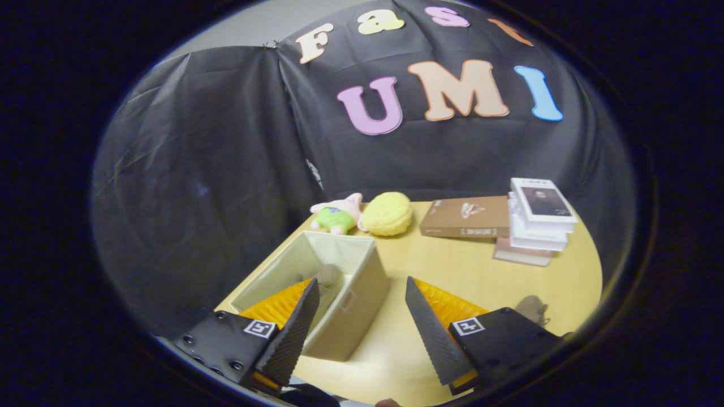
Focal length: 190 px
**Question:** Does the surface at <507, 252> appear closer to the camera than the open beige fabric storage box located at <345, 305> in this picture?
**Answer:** no

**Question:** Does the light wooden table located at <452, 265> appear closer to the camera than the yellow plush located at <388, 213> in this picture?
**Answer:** yes

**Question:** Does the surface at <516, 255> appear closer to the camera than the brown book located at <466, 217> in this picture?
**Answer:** yes

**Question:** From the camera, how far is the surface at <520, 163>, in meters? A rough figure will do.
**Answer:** Approximately 0.55 meters.

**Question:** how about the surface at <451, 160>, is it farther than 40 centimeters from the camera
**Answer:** yes

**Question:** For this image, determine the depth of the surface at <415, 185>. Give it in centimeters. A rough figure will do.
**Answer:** It's about 86 centimeters away.

